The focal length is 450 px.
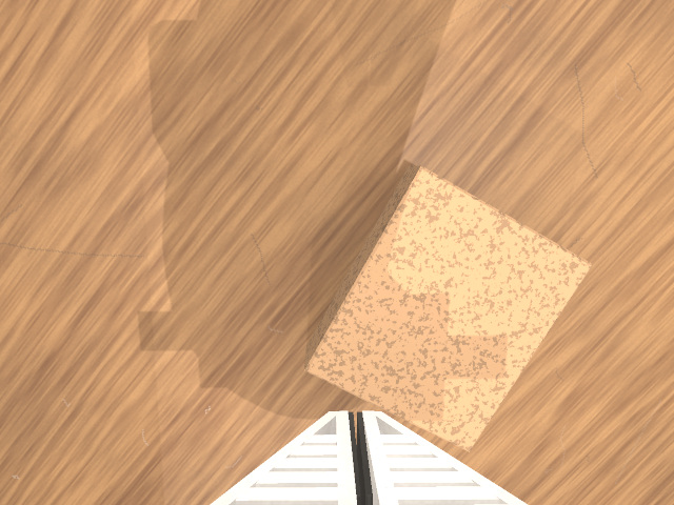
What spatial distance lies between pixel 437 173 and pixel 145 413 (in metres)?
0.135

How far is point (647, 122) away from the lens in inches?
5.91

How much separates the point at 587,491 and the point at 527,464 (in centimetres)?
2.8

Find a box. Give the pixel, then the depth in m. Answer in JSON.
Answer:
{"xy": [442, 308], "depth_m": 0.138}

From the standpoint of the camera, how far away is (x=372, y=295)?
0.447 feet

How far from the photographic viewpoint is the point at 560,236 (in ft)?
0.513

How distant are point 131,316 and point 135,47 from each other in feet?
0.290

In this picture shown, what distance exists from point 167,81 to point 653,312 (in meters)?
0.186

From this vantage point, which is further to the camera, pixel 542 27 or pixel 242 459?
pixel 242 459

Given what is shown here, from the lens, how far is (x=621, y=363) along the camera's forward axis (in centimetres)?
16.6

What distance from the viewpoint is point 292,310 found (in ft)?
0.520

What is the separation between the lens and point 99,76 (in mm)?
142

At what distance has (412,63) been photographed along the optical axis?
0.144 m

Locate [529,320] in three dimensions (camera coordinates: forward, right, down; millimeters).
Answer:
(139, 60, 21)

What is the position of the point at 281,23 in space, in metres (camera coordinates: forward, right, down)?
(0.141, -0.017, -0.072)

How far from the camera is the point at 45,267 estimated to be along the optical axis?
15.3 cm
